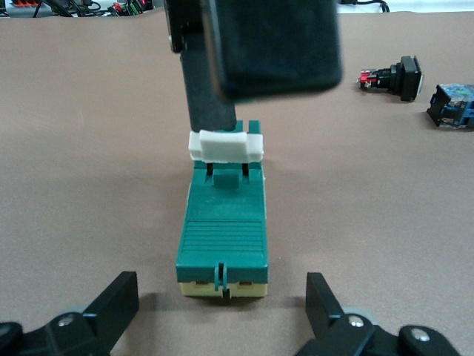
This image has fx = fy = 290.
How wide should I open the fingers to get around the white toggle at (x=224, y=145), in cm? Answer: Probably around 1.8 cm.
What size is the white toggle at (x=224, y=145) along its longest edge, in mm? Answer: around 44 mm
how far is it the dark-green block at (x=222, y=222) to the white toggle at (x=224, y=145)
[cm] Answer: Around 4.3 cm, point to point.
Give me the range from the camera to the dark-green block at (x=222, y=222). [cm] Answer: Looks like 15.0 cm.
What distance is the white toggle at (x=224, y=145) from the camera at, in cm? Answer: The depth is 16.2 cm.
